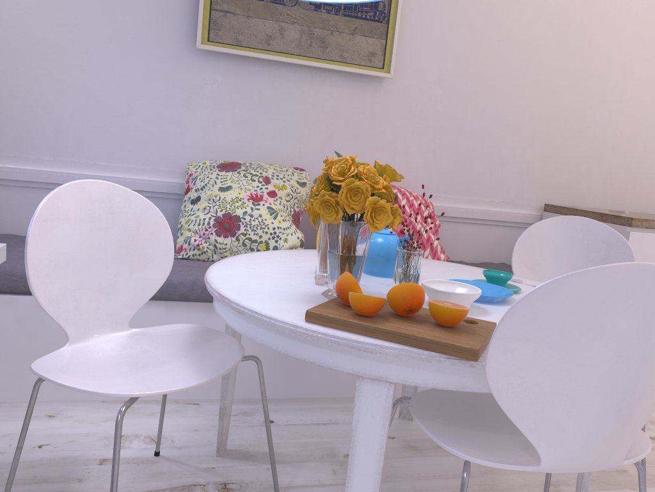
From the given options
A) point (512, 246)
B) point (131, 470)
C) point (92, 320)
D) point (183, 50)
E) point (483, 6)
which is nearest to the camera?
point (92, 320)

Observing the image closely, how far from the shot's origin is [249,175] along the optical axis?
2525 millimetres

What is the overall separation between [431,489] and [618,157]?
8.24ft

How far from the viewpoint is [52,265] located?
133cm

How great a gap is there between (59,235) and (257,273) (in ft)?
1.64

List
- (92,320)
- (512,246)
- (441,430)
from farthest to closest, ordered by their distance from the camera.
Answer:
(512,246) > (92,320) > (441,430)

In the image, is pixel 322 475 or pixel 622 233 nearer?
pixel 322 475

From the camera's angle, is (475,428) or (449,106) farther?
(449,106)

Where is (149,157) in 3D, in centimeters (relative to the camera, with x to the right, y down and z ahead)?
(-84, -42, 268)

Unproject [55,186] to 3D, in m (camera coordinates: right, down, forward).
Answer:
(-1.24, -0.27, 2.59)

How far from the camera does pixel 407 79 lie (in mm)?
2952

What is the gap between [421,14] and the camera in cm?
291

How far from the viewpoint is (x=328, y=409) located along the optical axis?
2211 mm

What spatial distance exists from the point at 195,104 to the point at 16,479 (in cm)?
175

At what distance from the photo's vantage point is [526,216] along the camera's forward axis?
326 cm

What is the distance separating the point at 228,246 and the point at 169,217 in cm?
56

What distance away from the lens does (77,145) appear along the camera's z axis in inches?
102

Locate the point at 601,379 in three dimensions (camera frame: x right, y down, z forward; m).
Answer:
(0.47, 0.23, 0.97)

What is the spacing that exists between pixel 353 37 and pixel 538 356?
7.18ft

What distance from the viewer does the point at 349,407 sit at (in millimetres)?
2255

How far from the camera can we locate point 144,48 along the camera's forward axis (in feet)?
8.52

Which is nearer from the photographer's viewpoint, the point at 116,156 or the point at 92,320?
the point at 92,320

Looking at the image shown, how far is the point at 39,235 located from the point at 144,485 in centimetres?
78
